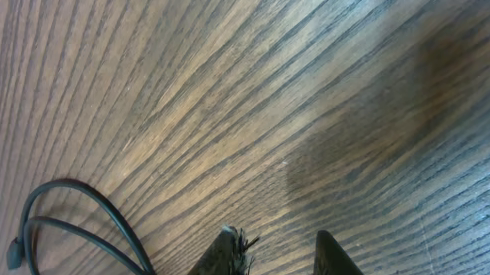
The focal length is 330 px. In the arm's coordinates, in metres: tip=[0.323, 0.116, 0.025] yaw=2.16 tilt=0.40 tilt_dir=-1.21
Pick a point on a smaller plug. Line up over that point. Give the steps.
Smaller plug: pixel (16, 249)
Where the gripper would land: (318, 189)
Gap right in the picture ≈ -0.243 m
Gap up in the picture ≈ -0.112 m
Picture right, in the arm's axes = (cos(yaw), sin(yaw)) = (cos(2.16), sin(2.16)) = (-0.556, 0.831)
Picture up, in the arm's axes = (-sin(yaw), cos(yaw)) = (-0.831, -0.556)
Move = gap right * picture right + gap up * picture up = -0.243 * (-0.556, 0.831) + (-0.112) * (-0.831, -0.556) = (0.228, -0.140) m
Target = tip + move = (0.323, 0.116) + (0.228, -0.140) = (0.551, -0.024) m
Distance to move = sqrt(0.228^2 + (-0.140)^2) = 0.268 m
Lined up already (within 0.02 m)? 0.268 >= 0.02, so no
